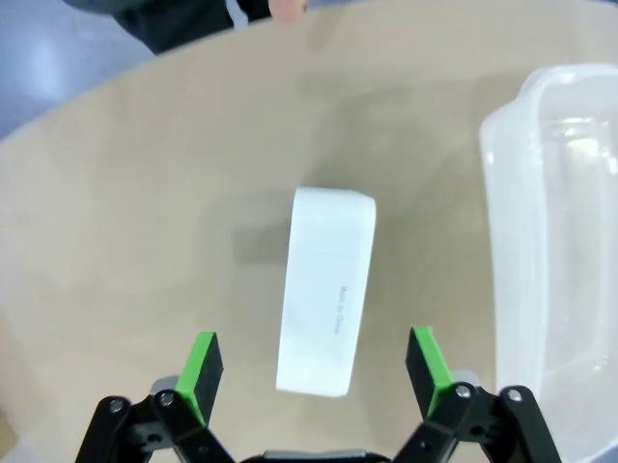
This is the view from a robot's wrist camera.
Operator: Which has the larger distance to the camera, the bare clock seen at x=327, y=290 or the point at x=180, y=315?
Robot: The point at x=180, y=315
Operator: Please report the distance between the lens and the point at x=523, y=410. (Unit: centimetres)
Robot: Approximately 7.9 centimetres
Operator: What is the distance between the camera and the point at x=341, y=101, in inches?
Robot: Approximately 9.7 inches
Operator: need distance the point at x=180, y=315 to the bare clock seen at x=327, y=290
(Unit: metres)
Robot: Approximately 0.149 metres
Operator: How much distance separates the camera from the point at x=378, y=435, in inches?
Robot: Approximately 12.0 inches
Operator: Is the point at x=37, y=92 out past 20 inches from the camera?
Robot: Yep
